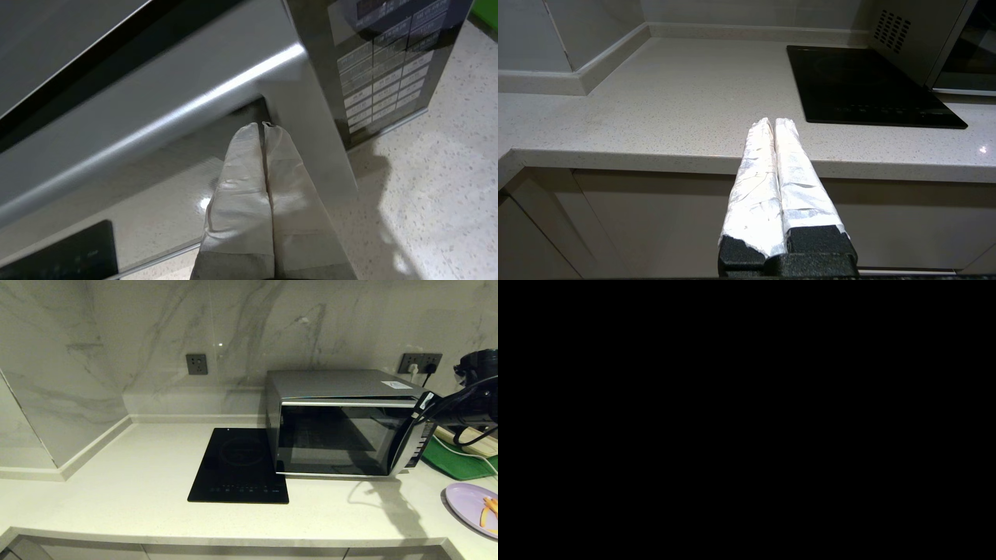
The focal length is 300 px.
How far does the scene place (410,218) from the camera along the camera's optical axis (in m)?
0.317

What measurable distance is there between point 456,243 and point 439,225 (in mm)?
21

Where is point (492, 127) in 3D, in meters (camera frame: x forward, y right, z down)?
(0.316, 0.245, -0.013)

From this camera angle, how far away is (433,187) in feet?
1.042

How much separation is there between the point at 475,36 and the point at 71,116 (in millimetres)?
406

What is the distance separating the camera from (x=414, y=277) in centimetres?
30.0

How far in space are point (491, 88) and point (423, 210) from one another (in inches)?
5.74

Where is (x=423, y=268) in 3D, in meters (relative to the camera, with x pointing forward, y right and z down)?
(0.300, 0.171, 0.127)

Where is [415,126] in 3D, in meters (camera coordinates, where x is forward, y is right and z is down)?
(0.341, 0.182, -0.015)

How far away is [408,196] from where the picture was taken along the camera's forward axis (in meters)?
0.323

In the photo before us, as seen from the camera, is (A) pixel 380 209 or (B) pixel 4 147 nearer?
(B) pixel 4 147

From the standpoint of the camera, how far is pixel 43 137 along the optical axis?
130mm

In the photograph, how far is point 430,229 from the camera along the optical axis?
308 mm

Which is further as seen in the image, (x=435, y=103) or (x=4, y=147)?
(x=435, y=103)

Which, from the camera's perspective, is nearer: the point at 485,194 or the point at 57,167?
the point at 57,167

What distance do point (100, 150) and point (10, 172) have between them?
5.5 cm

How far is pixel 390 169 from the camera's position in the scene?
337mm

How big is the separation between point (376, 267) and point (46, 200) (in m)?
0.307

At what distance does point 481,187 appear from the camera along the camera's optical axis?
30.4cm

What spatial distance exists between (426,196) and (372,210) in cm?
5.4

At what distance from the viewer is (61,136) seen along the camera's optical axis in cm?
12.7
